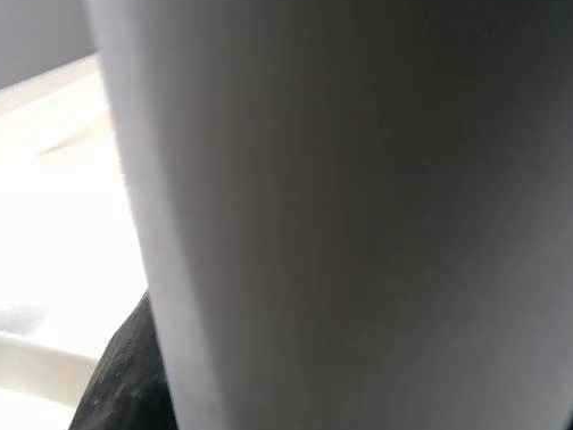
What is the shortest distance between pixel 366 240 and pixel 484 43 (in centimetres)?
2.2

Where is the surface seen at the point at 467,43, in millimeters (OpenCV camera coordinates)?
(17, -16, 42)

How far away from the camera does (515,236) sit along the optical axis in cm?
5.2

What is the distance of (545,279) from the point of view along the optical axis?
0.183ft

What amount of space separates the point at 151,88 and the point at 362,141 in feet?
0.076

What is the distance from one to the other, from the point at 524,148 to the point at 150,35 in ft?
0.129

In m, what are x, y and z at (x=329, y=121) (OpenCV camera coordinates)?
(0.004, -0.009, 0.046)

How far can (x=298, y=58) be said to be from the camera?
1.76 inches

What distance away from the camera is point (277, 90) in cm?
4.6

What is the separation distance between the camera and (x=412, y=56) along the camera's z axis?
4.3cm

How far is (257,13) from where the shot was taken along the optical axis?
1.71 inches

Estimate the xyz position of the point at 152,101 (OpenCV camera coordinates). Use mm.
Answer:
(-15, -12, 50)

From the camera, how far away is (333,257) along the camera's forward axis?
0.051 m

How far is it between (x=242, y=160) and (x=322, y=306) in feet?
0.063

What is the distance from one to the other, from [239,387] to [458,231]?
3.5cm

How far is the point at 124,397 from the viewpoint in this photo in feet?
0.183

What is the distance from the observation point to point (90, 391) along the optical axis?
0.195 feet
